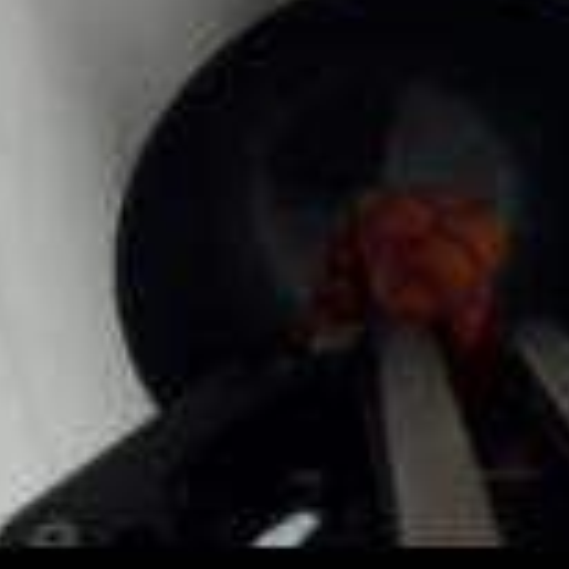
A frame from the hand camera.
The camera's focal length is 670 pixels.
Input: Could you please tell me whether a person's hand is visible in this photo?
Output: No, there is no person's hand visible in this photo.
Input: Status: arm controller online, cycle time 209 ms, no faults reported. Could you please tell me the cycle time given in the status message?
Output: The reported cycle time is 209 ms.
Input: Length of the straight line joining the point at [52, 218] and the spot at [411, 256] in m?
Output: 0.156 meters.
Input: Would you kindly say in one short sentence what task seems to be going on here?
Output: The gripper seems to be placing a patterned object into a dark bowl, or picking it up from there.
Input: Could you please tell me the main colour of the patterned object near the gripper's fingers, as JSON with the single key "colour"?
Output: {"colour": "orange"}
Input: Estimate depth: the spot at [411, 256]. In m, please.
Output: 0.130 meters.
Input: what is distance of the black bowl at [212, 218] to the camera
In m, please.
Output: 0.221 meters.
